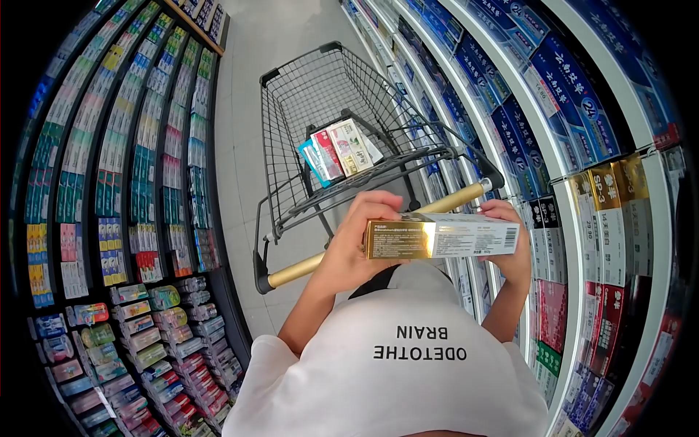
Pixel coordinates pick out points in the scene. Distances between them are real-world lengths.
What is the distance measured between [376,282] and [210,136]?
6.036 ft

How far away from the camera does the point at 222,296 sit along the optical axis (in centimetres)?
132.6

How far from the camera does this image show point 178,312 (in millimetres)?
941

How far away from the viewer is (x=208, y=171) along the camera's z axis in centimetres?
142.5

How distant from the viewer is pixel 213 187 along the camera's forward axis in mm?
1471

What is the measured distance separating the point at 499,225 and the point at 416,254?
0.114 metres

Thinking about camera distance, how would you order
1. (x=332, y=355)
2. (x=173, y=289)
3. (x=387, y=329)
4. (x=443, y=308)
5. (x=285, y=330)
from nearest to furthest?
(x=332, y=355), (x=387, y=329), (x=443, y=308), (x=285, y=330), (x=173, y=289)

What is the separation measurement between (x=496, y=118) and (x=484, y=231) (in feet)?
1.354

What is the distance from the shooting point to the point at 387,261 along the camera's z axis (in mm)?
238

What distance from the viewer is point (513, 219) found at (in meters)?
0.240

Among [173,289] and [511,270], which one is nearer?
[511,270]

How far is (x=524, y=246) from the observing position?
0.238 m

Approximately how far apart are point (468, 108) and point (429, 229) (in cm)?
52.1

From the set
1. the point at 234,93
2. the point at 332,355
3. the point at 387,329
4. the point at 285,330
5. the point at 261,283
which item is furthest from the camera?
the point at 234,93

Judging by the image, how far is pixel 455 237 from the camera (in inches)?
8.86

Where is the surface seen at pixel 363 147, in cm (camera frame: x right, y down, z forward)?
(4.3, -31.5, 84.6)

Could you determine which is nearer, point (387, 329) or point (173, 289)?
point (387, 329)

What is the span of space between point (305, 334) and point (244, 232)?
1.365 metres

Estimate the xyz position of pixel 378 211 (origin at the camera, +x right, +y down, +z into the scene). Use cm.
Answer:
(2.6, -1.5, 21.9)

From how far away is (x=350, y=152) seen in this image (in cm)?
84.1

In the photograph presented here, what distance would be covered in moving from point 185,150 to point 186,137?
0.115 m

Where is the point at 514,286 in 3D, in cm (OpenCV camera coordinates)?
(24.3, 9.0, 26.3)
